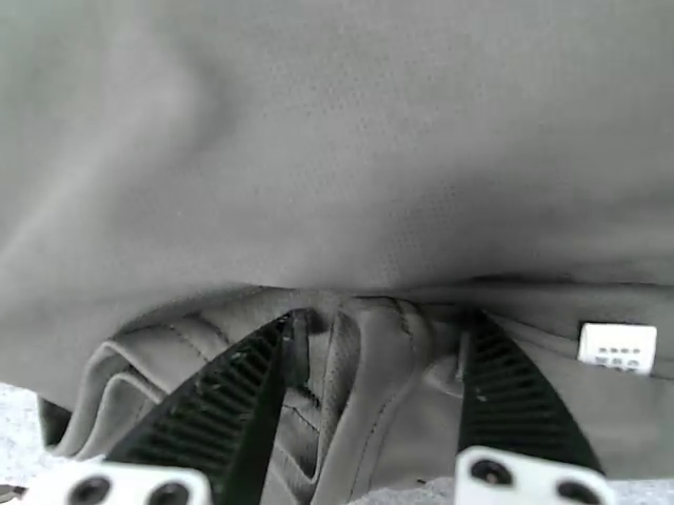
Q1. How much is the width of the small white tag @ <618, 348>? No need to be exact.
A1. Something like 2cm.

